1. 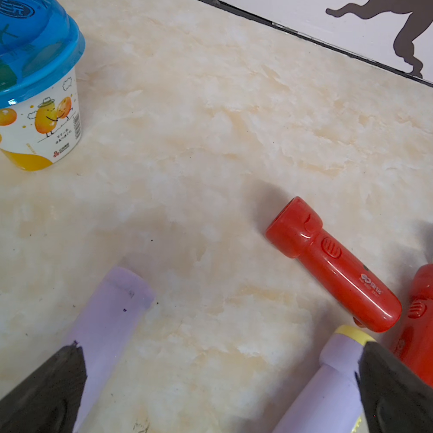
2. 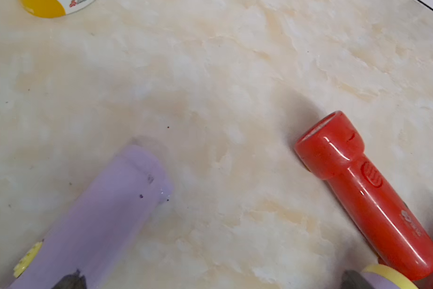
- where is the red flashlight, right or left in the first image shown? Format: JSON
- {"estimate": "right"}
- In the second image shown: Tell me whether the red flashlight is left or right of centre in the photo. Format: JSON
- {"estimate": "right"}
